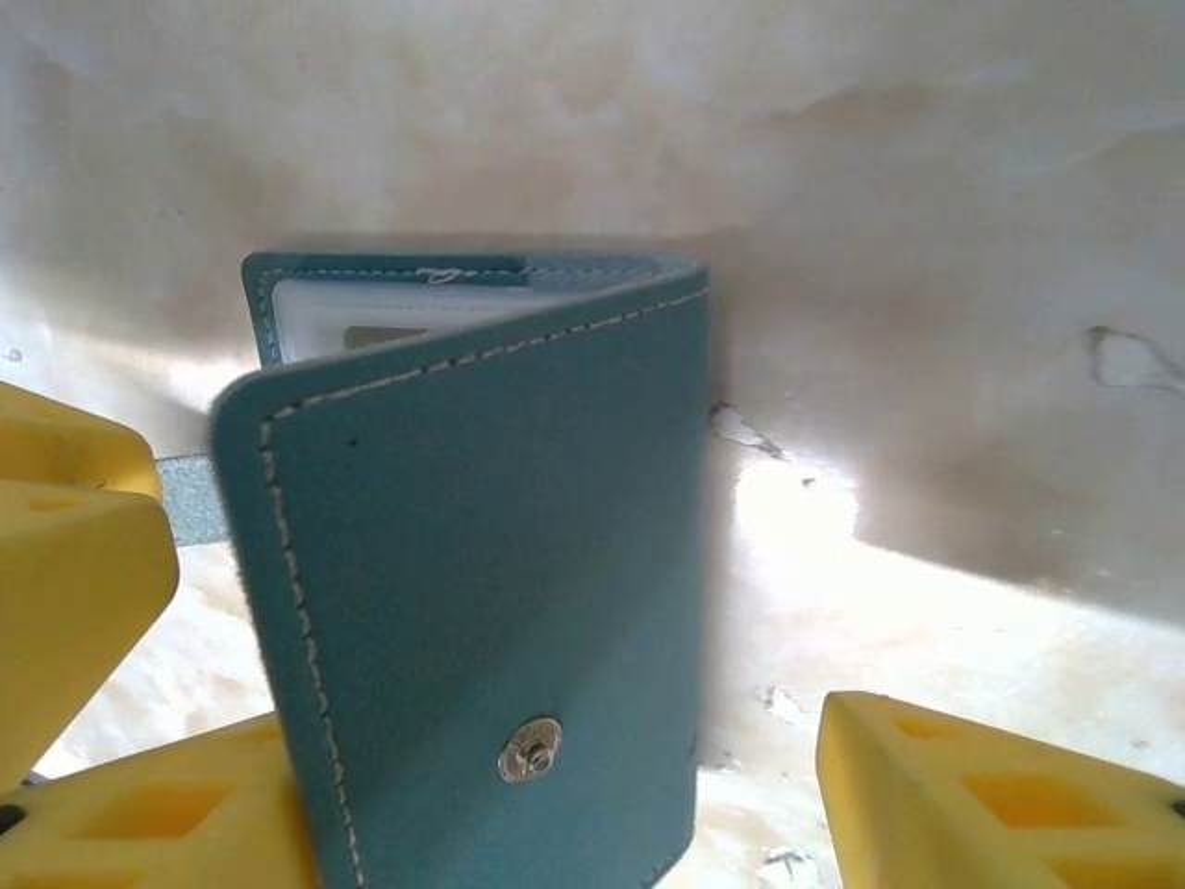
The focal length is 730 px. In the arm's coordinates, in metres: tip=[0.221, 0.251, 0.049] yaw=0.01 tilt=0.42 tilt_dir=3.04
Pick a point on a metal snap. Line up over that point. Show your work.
Metal snap: pixel (530, 751)
Going straight down, the gripper lands at: (631, 670)
Gap right in the picture ≈ -0.008 m
Gap up in the picture ≈ -0.004 m
Picture right, in the arm's axes = (cos(yaw), sin(yaw)) = (cos(0.01), sin(0.01)) = (1.000, 0.010)
Picture up, in the arm's axes = (-sin(yaw), cos(yaw)) = (-0.010, 1.000)
Move = gap right × picture right + gap up × picture up = -0.008 × (1.000, 0.010) + (-0.004) × (-0.010, 1.000) = (-0.008, -0.004) m
Goal = tip + move = (0.221, 0.251) + (-0.008, -0.004) = (0.213, 0.247) m
Length of the move = √((-0.008)² + (-0.004)²) = 0.009 m
Lined up to begin with (within 0.02 m)? 0.009 < 0.02, so yes
